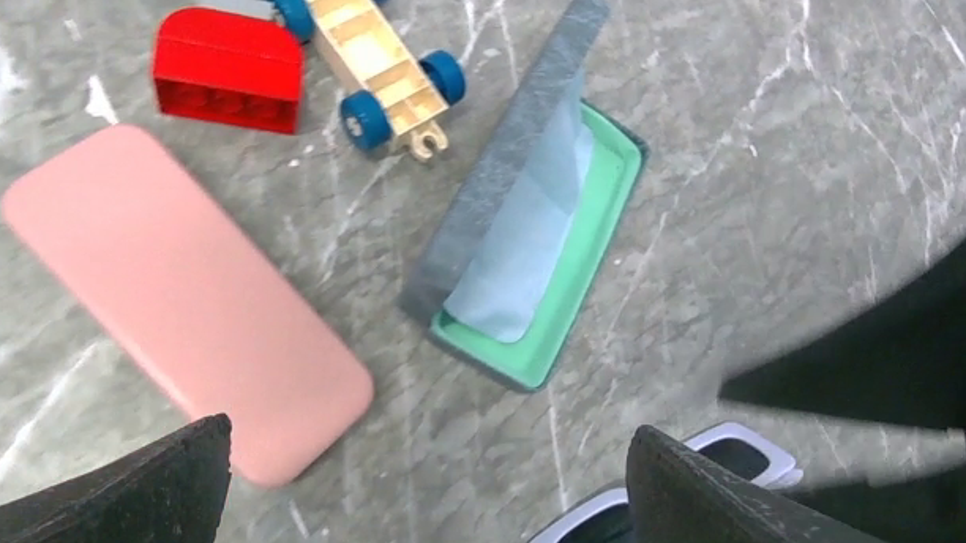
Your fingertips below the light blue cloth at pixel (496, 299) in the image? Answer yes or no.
Yes.
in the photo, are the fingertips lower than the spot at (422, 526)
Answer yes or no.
No.
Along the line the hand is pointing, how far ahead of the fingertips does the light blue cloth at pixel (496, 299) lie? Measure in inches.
6.2 inches.
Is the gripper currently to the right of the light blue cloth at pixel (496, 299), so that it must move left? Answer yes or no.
No.
